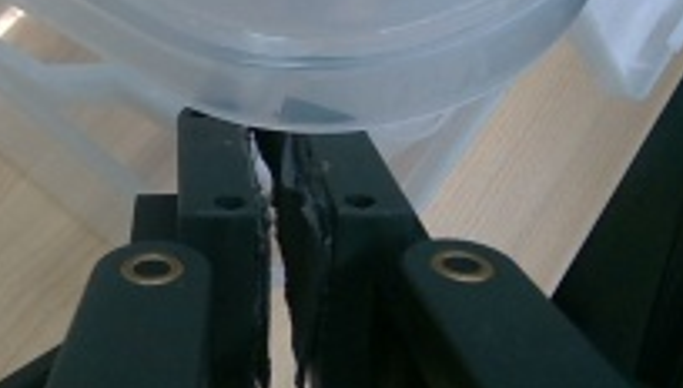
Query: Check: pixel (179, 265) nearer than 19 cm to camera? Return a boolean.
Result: true
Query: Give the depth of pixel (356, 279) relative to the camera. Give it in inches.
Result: 3 in
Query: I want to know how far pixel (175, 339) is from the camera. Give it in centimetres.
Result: 7 cm
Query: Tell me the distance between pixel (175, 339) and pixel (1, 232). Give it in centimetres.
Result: 19 cm
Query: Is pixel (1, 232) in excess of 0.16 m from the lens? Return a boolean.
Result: true
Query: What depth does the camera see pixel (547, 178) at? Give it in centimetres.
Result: 30 cm
